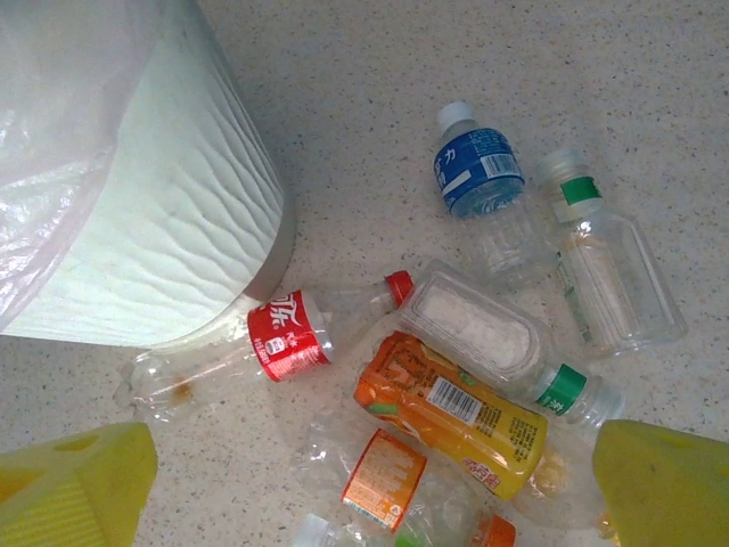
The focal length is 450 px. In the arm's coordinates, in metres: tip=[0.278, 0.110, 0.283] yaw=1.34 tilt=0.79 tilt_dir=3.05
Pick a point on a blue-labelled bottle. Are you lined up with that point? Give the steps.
Blue-labelled bottle: at (480, 177)
Where the gripper would land if it went straight down: (418, 431)
Gap right in the image ~ 0.053 m
Gap up in the image ~ 0.179 m
Image right, in the arm's axes = (cos(yaw), sin(yaw)) = (cos(1.34), sin(1.34)) = (0.229, 0.973)
Image up, in the arm's axes = (-sin(yaw), cos(yaw)) = (-0.973, 0.229)
Move = gap right * image right + gap up * image up = 0.053 * (0.229, 0.973) + 0.179 * (-0.973, 0.229) = (-0.162, 0.093) m
Goal = tip + move = (0.278, 0.110) + (-0.162, 0.093) = (0.116, 0.203) m
Length of the move = sqrt((-0.162)**2 + 0.093**2) = 0.187 m
Lined up (within 0.02 m)? 0.187 >= 0.02, so no
